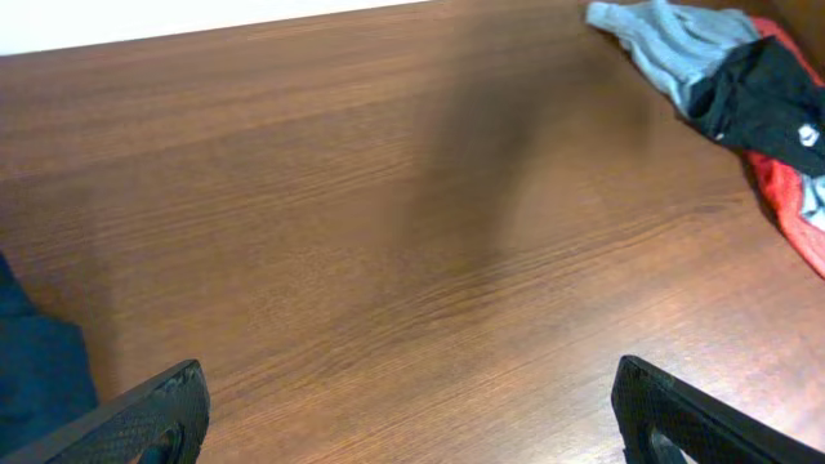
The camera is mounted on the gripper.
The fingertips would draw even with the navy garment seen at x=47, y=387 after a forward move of 5.6 in.
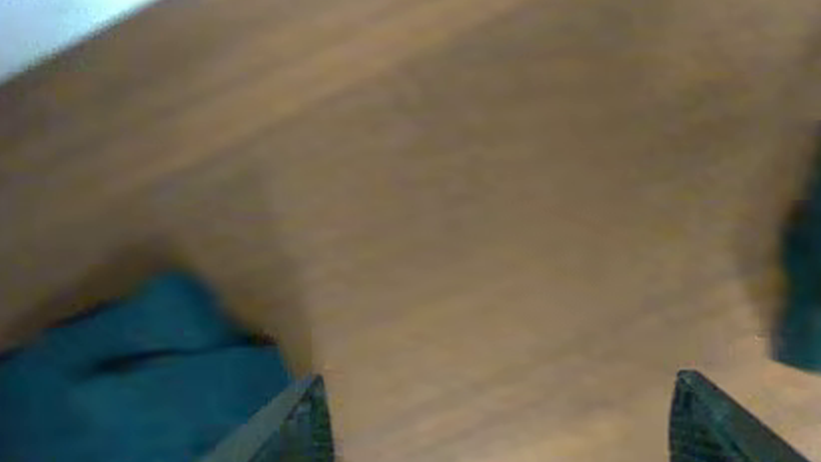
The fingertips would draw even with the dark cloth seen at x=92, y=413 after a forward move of 9.3 in.
